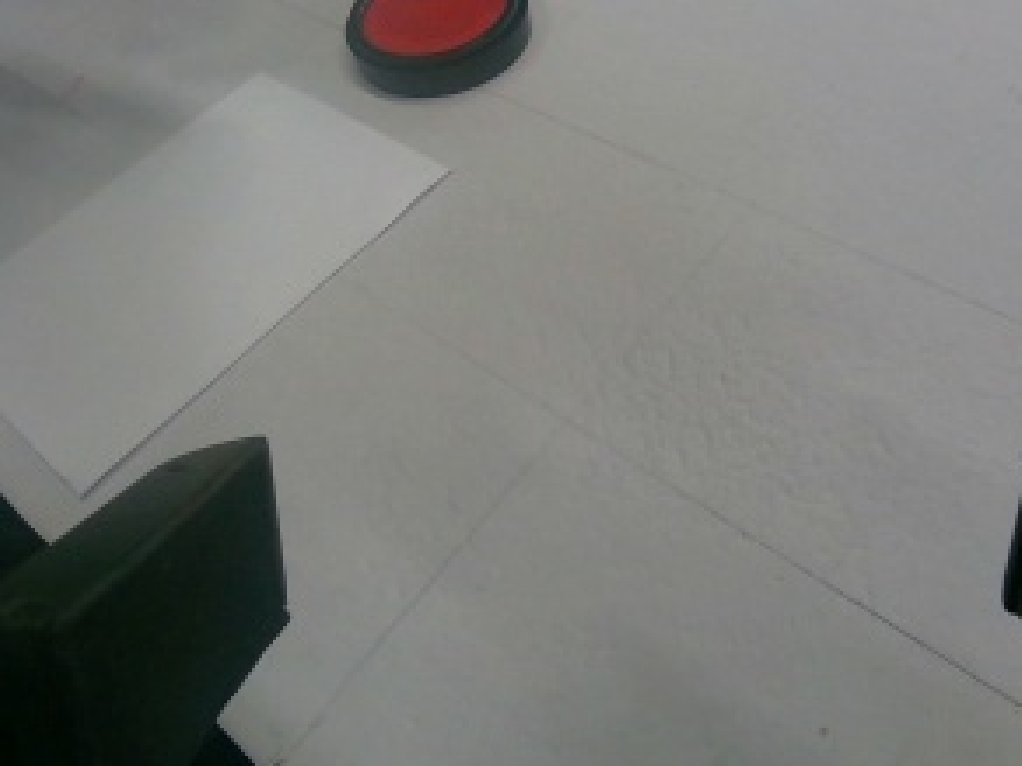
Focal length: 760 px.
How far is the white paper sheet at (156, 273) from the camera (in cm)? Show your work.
Actual span ≈ 14.6 cm
Opposite edges: (0, 410), (338, 117)
Span in the image = √((338 - 0)² + (410 - 117)²) = 447 px
Distance from the camera = focal length × actual span / span in the image = 760 × 14.6 / 447 = 24.8 cm
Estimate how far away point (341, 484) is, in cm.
20.0
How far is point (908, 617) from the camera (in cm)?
16.8
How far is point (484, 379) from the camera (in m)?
0.212
